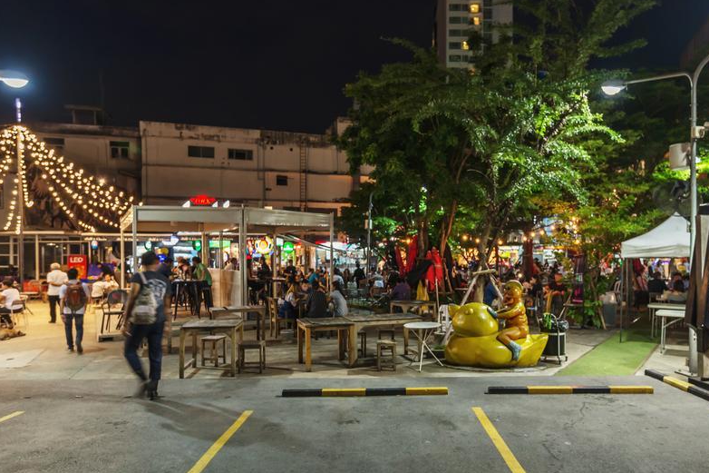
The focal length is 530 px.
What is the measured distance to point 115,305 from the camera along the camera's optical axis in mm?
15413

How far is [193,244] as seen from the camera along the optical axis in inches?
1171

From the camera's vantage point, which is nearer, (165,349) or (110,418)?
(110,418)

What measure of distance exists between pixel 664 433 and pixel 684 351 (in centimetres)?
655

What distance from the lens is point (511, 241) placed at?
132 feet

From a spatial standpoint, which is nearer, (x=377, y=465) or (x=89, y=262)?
(x=377, y=465)

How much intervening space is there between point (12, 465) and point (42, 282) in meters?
22.9

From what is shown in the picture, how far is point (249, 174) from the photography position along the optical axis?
43251mm

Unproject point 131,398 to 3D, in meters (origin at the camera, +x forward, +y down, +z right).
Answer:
(7.87, 2.36, -3.21)

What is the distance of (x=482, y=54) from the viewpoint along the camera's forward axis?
16.4m

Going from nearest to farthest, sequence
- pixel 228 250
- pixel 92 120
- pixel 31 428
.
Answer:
pixel 31 428 → pixel 228 250 → pixel 92 120

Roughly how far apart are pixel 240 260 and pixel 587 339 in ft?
29.7

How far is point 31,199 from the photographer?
28532mm

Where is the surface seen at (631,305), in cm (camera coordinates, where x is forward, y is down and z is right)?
(1986, 266, 1074)

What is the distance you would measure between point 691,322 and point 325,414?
5996 mm

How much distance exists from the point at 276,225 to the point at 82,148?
3248 centimetres

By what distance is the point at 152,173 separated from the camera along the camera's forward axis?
135ft

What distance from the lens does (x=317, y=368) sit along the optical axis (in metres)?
9.83

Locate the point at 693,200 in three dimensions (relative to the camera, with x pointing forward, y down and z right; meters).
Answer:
(9.16, -0.64, 6.03)

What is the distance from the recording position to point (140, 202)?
1610 inches

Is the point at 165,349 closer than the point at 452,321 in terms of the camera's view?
No

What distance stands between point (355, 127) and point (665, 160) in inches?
424

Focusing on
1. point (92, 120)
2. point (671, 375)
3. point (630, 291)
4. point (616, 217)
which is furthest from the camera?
point (92, 120)
